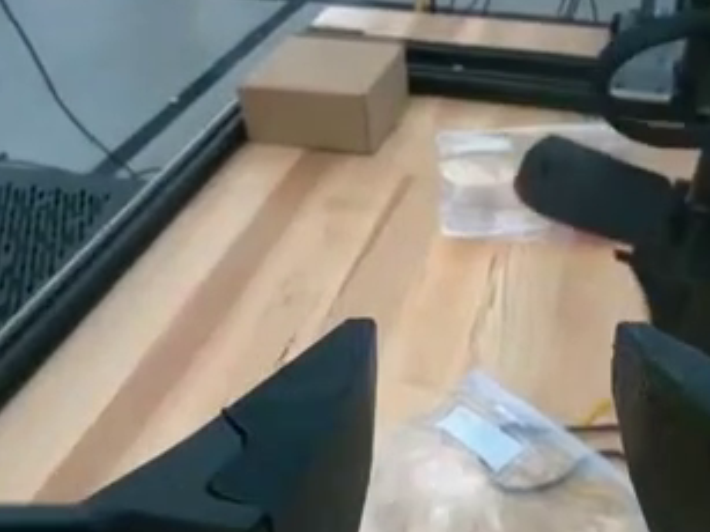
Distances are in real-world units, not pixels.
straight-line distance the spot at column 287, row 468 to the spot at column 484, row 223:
17.9 in
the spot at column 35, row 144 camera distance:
89.0 in
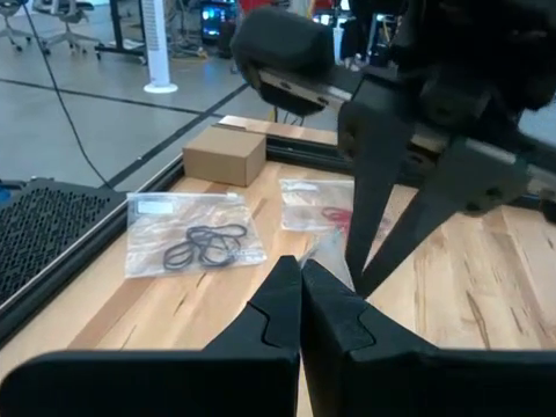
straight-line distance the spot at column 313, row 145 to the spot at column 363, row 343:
26.1 in
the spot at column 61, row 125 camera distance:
106.7 in
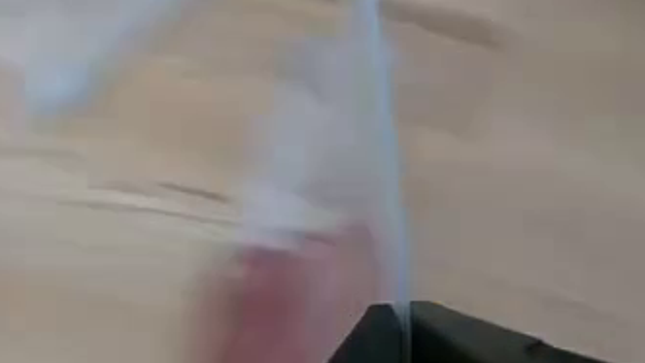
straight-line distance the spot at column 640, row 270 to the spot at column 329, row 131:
4.5 in
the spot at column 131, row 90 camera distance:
9.5 in
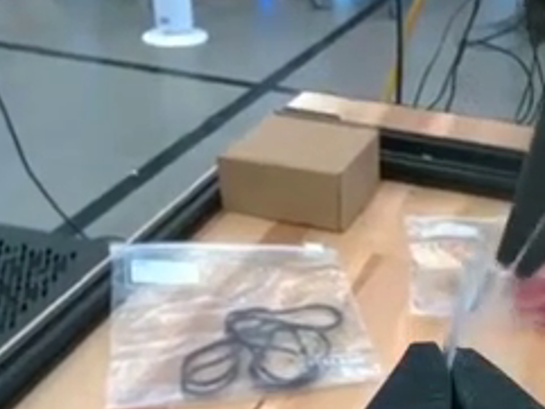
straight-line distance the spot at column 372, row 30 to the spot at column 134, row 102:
56.7 in
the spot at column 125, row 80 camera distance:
128.0 in
